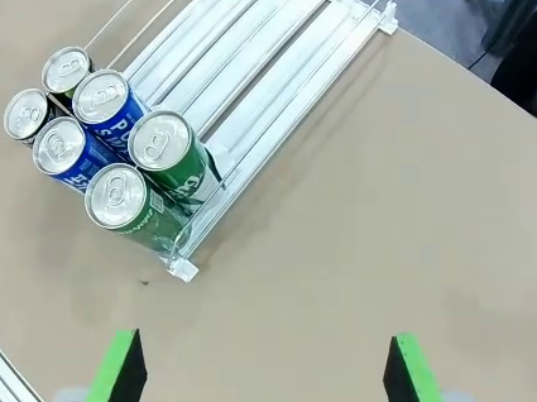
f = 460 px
Prompt: Is the claim 'the green can at pixel column 124, row 204 is not on the left side of the photo' correct?
Response: No.

Prompt: If this photo were cropped to just its right half, would most of the blue can at pixel column 108, row 106 survive the crop?
Response: No.

